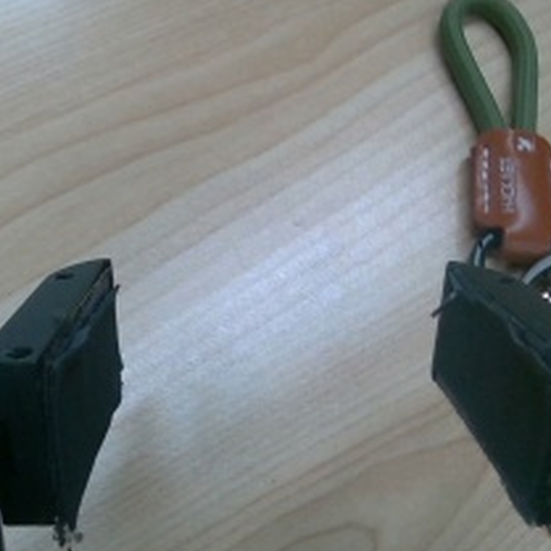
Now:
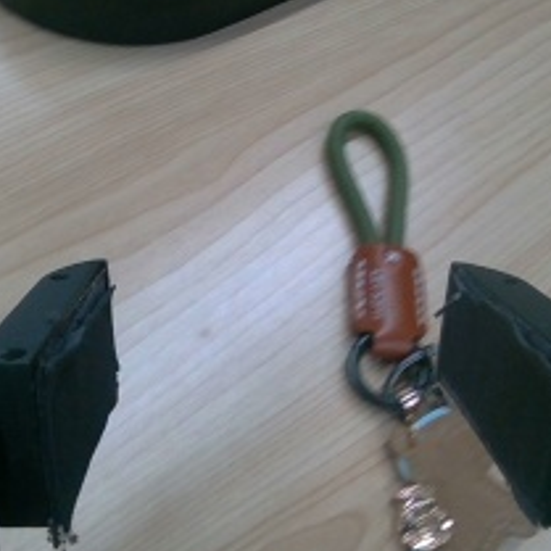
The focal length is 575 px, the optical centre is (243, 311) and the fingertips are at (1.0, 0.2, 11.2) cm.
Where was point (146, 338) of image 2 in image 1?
[226, 226]
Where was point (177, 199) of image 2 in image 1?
[266, 76]
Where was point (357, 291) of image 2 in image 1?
[481, 183]
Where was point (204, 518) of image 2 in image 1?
[297, 429]
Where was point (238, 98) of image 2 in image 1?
out of view
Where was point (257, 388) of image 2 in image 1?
[360, 287]
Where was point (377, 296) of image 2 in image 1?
[507, 188]
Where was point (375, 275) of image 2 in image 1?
[504, 164]
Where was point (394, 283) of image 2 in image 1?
[526, 175]
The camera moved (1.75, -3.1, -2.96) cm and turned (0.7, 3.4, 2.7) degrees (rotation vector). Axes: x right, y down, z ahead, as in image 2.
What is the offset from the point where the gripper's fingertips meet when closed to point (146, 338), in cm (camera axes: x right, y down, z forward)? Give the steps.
In image 1: (226, 226)
Lens distortion: small
With the camera's turn undone = (226, 226) rotated by (-0.7, -3.4, -2.7) degrees = (188, 235)
Shift in y = 235 − 338 = -103 px
Pixels from centre = 235 − 311 = -76 px
Depth = (focal length × move down − pixels from centre × move ahead) ÷ shift = (575 × (-3.1) − (-76) × (-2.96)) ÷ (-103) = (-1782.5 − 224.96) ÷ (-103) = -2007.46 ÷ (-103) = 19.5 cm
Right of the camera = (x − centre x) × depth ÷ focal length = (146 − 243) × 19.5 ÷ 575 = -3.3 cm
Down from the camera = (y − centre y) × depth ÷ focal length = (338 − 311) × 19.5 ÷ 575 = 0.9 cm
Offset = (right, down, depth) − fingertips = (-3.3, 0.9, 19.5) − (1.0, 0.2, 11.2) = (-4.3, 0.7, 8.3) cm
Would closing now pinch that exact spot? no
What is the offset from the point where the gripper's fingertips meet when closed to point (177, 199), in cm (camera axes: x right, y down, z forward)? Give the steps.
In image 1: (266, 76)
Lens distortion: small
With the camera's turn undone = (266, 76) rotated by (-0.7, -3.4, -2.7) degrees = (221, 84)
Shift in y = 84 − 199 = -115 px
Pixels from centre = 84 − 311 = -227 px
Depth = (focal length × move down − pixels from centre × move ahead) ÷ shift = (575 × (-3.1) − (-227) × (-2.96)) ÷ (-115) = (-1782.5 − 671.92) ÷ (-115) = -2454.42 ÷ (-115) = 21.3 cm
Right of the camera = (x − centre x) × depth ÷ focal length = (177 − 243) × 21.3 ÷ 575 = -2.4 cm
Down from the camera = (y − centre y) × depth ÷ focal length = (199 − 311) × 21.3 ÷ 575 = -4.1 cm
Offset = (right, down, depth) − fingertips = (-2.4, -4.1, 21.3) − (1.0, 0.2, 11.2) = (-3.4, -4.3, 10.1) cm
Would closing now pinch that exact spot? no
